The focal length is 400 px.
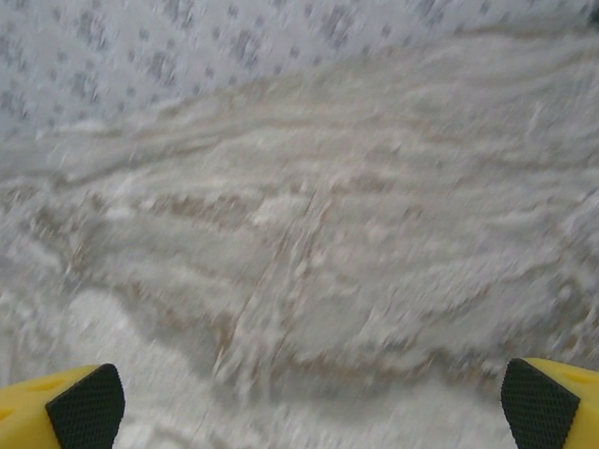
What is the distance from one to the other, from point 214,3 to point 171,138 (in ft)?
0.531

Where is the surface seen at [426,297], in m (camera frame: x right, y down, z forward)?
(0.089, 0.051, 0.278)

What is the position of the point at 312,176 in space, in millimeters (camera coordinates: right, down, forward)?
(13, -46, 383)

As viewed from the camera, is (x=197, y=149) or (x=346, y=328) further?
(x=197, y=149)

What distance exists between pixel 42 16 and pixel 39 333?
37.0 centimetres

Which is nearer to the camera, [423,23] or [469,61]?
[469,61]

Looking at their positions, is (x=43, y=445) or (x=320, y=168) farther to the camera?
(x=320, y=168)

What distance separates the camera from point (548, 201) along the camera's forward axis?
301mm

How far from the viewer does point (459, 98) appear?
0.400m

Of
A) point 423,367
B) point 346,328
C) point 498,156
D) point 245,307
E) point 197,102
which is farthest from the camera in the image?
point 197,102

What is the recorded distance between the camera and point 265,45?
1.616 feet

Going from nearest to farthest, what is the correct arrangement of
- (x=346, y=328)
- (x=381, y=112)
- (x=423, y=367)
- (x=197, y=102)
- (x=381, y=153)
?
(x=423, y=367), (x=346, y=328), (x=381, y=153), (x=381, y=112), (x=197, y=102)

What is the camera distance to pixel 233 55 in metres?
0.502

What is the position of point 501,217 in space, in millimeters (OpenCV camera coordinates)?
(156, -5, 303)

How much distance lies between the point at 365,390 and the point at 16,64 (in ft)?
1.891

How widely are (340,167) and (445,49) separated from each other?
0.214 meters

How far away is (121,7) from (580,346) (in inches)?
21.54

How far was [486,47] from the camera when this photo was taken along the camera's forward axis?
443 millimetres

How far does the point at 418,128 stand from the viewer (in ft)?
1.274

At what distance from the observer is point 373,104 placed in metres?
0.428

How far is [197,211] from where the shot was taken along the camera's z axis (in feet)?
1.283

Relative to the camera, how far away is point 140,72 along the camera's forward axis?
522mm

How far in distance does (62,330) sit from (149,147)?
0.233 meters
